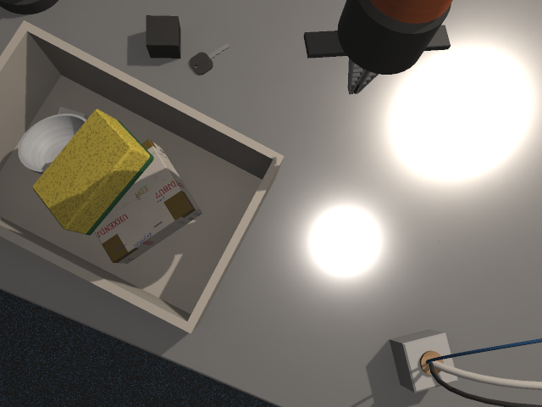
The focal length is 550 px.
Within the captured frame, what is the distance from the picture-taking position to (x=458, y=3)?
0.75 metres

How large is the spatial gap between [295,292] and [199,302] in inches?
6.39

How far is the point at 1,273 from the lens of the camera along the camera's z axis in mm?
651

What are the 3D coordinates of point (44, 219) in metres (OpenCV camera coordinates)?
(-0.266, 0.018, 0.661)

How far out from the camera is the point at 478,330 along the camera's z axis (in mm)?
680

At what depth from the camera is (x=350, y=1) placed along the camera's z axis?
14.59 inches

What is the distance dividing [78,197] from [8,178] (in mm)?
187

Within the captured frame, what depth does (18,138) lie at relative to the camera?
2.190ft

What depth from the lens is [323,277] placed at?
2.219ft

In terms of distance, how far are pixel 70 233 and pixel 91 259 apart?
3.9 centimetres

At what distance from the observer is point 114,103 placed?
0.69 meters

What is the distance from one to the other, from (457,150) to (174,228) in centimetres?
38.0

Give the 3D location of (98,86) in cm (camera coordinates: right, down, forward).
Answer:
(-19.9, -13.5, 64.7)

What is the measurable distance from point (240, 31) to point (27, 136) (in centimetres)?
29.0

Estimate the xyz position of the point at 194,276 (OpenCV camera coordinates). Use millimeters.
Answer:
(-91, 87, 663)

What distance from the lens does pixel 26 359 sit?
4.722ft

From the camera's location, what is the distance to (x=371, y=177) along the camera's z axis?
701 millimetres
